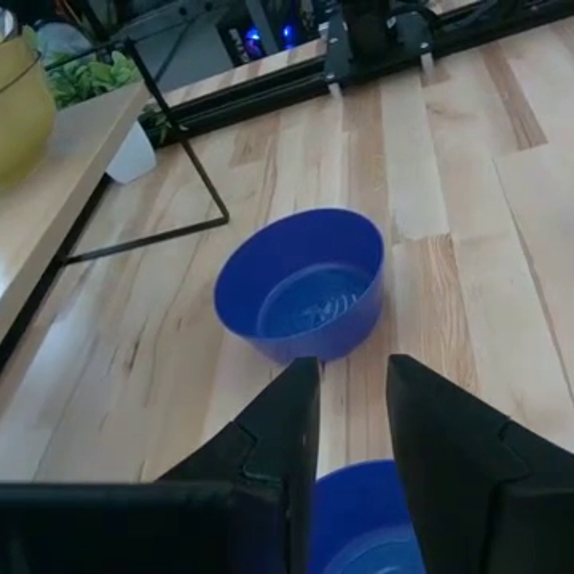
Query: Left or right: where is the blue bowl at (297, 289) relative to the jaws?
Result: Left.
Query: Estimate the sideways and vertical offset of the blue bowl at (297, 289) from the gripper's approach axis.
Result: 2.1 cm left / 7.9 cm down.
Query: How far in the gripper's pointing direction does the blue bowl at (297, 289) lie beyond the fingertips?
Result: 28.0 cm.
